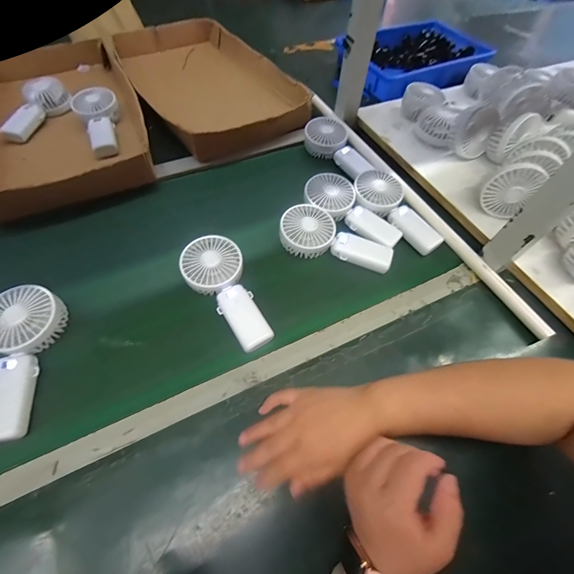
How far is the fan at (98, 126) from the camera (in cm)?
60.5
